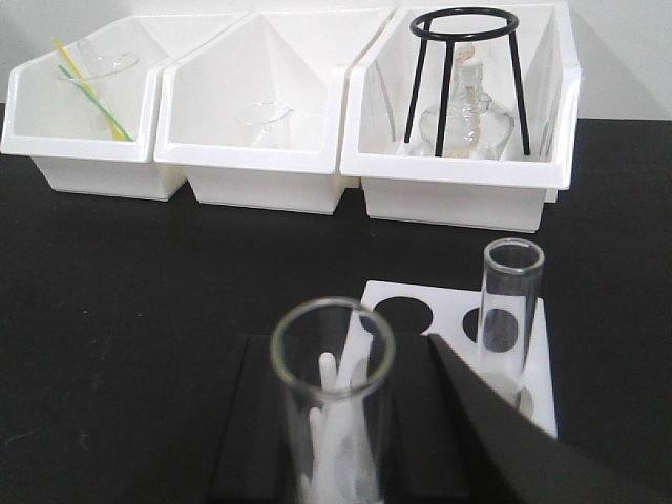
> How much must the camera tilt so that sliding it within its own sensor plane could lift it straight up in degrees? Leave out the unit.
38
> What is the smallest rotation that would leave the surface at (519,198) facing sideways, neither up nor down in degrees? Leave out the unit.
12
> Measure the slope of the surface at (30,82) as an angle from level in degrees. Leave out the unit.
79
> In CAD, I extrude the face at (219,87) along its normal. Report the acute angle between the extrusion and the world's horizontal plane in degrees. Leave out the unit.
6
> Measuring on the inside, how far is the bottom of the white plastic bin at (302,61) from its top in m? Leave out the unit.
0.108
